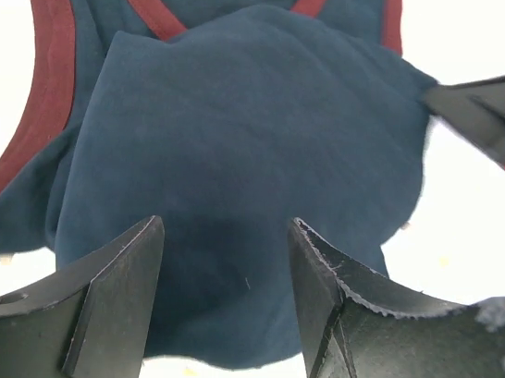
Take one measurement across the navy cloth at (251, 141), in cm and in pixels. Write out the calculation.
True size ~ 23.7 cm
Opposite edges: (76, 77), (415, 202)
Apparent size = sqrt((415 - 76)**2 + (202 - 77)**2) = 361 px
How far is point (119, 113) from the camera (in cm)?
17.9
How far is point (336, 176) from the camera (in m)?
0.211
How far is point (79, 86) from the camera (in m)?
0.225
